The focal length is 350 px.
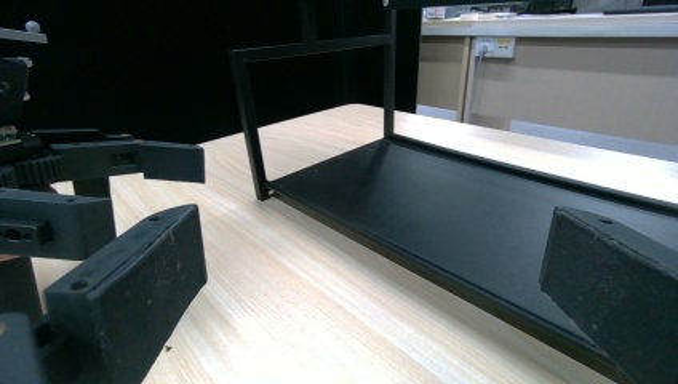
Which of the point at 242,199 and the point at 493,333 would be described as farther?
the point at 242,199

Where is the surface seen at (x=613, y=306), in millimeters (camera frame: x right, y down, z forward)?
(55, 23, 69)

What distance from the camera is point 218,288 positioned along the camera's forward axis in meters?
0.220

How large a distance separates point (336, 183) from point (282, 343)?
0.174 meters

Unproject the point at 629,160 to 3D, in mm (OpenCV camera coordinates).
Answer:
(315, -34, 374)

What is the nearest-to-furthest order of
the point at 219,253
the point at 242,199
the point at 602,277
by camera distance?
the point at 602,277, the point at 219,253, the point at 242,199

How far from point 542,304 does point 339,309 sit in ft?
0.371

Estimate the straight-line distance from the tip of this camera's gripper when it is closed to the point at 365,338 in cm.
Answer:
9.9

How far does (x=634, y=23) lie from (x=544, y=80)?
30.3 cm

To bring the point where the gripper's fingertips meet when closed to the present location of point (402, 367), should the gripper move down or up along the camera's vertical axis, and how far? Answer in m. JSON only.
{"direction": "down", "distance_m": 0.077}

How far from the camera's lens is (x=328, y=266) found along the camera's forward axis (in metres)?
0.235

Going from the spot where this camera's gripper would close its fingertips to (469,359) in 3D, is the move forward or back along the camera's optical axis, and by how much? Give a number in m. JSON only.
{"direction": "forward", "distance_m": 0.055}

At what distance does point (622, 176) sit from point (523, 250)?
194 mm

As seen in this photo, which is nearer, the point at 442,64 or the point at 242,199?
the point at 242,199

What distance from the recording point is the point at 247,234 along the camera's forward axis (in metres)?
0.275

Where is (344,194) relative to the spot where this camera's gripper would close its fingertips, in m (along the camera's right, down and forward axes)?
(-0.003, -0.004, 0.195)

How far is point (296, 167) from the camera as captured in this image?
15.59 inches

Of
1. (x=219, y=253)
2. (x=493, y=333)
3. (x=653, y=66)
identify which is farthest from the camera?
(x=653, y=66)

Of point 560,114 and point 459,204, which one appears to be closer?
point 459,204

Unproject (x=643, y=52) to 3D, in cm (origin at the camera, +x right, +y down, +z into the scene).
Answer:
(99.6, -45.6, 112.8)

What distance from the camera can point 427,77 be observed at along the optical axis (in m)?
1.689

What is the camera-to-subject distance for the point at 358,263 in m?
0.237

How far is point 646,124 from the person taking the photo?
3.897 ft

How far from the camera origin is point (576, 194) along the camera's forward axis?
11.78 inches

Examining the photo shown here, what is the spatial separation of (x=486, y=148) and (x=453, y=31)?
51.09 inches

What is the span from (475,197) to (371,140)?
19.9 centimetres

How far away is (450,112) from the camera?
5.493 feet
